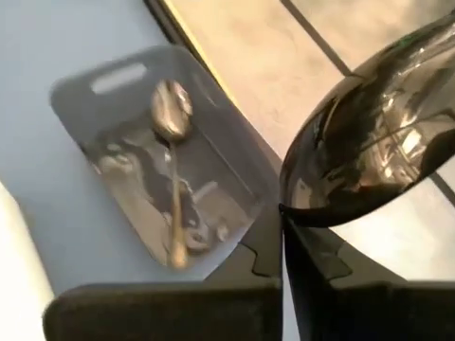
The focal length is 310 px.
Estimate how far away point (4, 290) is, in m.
0.19
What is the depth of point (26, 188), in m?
0.30
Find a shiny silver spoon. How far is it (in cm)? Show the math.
Pixel: (171, 104)
Edge pixels: (172, 80), (172, 266)
Size in the image = 266 − 80 = 186 px
Actual size ≈ 18.3 cm
Distance from the camera = focal length × actual size ÷ size in the image = 310 × 18.3 ÷ 186 = 30.5 cm
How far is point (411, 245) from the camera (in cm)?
132.0
